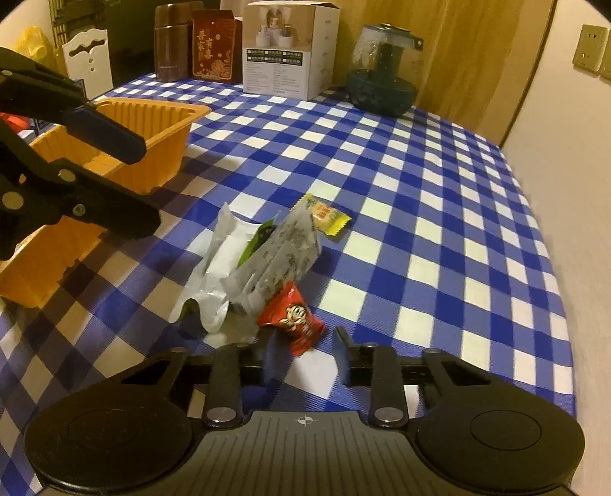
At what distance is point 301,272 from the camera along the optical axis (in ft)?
0.596

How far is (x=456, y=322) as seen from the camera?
0.194 meters

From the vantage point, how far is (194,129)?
34.7cm

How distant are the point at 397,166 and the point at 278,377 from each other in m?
0.284

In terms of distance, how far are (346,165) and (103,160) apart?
31.3cm

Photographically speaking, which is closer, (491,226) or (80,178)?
(80,178)

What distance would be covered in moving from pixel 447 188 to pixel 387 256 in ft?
0.537

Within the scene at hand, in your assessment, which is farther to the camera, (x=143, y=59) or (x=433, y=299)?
(x=143, y=59)

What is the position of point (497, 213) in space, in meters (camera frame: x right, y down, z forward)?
(0.246, -0.066, 0.300)

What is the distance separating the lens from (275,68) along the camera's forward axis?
409mm

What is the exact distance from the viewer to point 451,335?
7.34 inches

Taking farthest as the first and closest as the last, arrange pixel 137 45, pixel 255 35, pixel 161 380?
1. pixel 137 45
2. pixel 255 35
3. pixel 161 380

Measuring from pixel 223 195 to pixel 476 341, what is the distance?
0.822ft

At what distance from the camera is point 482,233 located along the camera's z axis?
26.7cm

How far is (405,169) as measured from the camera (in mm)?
328

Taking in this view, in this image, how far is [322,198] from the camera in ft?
0.870

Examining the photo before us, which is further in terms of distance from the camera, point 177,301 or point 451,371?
point 177,301

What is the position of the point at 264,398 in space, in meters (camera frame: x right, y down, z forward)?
(-0.022, 0.076, 0.148)

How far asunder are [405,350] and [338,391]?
5.4cm

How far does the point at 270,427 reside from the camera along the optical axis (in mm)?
51

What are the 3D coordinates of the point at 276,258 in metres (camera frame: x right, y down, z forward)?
(-0.016, -0.003, 0.162)

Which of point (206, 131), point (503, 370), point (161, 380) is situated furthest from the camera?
point (206, 131)
